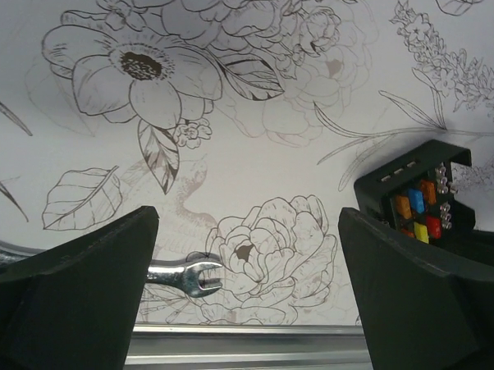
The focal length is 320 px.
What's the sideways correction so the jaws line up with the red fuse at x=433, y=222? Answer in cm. Something like 15.6 cm right.
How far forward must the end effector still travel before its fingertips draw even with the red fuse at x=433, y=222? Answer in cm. 5.5 cm along the approach axis.
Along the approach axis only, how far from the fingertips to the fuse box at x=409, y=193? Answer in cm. 6.6 cm from the fingertips.
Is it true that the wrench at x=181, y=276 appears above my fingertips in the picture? No.
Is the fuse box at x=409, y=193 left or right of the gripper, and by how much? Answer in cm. My estimate is 13.0 cm right.
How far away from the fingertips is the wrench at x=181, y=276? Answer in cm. roughly 11.5 cm
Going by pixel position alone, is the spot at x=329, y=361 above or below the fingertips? In the image, the spot at x=329, y=361 is below the fingertips.
